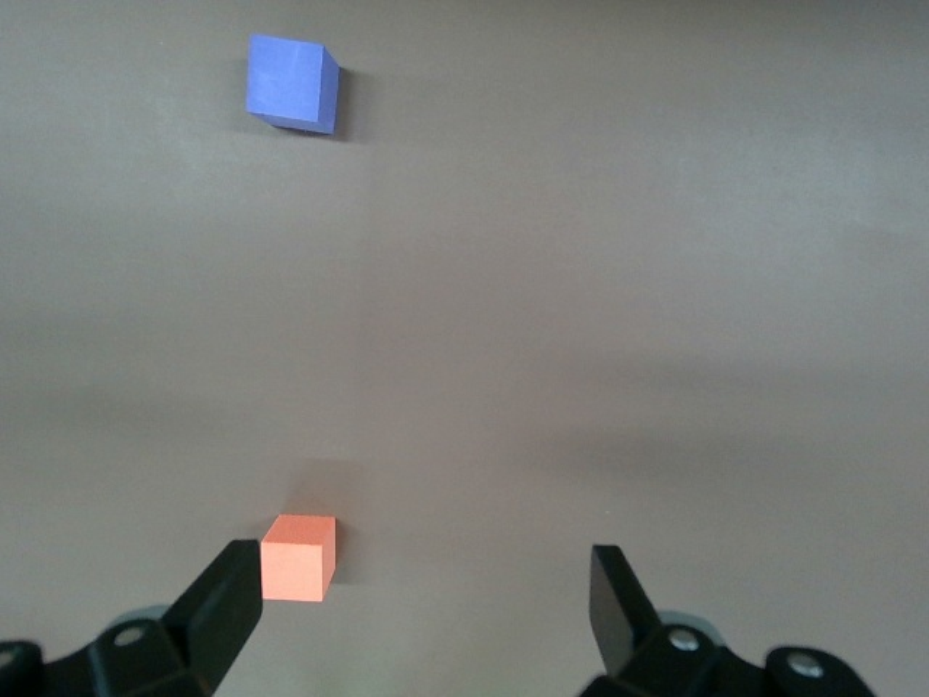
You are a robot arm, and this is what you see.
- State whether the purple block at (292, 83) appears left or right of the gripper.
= left
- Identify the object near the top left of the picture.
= A blue block
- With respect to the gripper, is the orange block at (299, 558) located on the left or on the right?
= left
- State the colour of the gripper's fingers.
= Black
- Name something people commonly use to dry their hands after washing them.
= A towel
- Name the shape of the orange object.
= A cube
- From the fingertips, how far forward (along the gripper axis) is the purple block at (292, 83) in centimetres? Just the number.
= 32.6
